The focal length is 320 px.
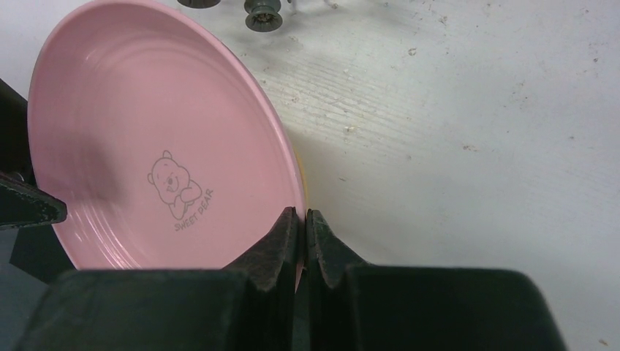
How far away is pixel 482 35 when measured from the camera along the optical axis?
0.248 meters

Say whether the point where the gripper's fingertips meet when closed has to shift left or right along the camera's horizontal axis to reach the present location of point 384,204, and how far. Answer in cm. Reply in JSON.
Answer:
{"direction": "right", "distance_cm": 6.7}

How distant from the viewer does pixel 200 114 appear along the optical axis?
16.8 centimetres

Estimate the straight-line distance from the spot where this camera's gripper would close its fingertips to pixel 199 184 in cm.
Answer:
7.0

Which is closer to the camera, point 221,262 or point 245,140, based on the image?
point 245,140

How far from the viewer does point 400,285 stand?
32mm

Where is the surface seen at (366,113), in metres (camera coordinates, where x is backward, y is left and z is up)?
(-0.268, -0.050, 0.052)

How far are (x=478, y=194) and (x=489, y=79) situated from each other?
0.091 metres

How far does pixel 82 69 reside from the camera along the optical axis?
0.183m

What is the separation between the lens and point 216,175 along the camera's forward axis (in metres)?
0.176

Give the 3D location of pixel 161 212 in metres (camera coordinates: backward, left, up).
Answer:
(-0.203, 0.094, -0.024)

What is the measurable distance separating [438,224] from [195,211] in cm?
18.5

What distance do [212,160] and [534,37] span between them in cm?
25.4

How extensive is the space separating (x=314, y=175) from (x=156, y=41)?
0.159 metres

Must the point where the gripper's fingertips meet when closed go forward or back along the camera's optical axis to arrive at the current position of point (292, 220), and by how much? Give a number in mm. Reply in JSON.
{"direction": "back", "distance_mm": 26}

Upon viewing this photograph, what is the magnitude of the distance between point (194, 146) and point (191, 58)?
0.153 feet

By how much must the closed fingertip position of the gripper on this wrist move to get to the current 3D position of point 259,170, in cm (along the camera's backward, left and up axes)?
(-1.1, 2.1, 2.0)

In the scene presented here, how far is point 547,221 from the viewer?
23.8 cm

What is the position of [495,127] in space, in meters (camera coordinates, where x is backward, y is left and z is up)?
(-0.246, -0.147, 0.037)

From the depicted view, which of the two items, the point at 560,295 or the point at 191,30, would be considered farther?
the point at 560,295

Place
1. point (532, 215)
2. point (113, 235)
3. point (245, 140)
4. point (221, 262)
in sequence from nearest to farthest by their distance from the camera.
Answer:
point (245, 140) → point (221, 262) → point (113, 235) → point (532, 215)

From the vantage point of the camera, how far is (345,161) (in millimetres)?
272

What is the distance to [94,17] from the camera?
157 mm

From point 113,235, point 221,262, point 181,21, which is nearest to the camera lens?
point 181,21

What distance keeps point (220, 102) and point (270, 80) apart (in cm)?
13.7

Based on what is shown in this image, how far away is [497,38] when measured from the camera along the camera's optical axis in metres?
0.245

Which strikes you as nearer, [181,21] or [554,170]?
[181,21]
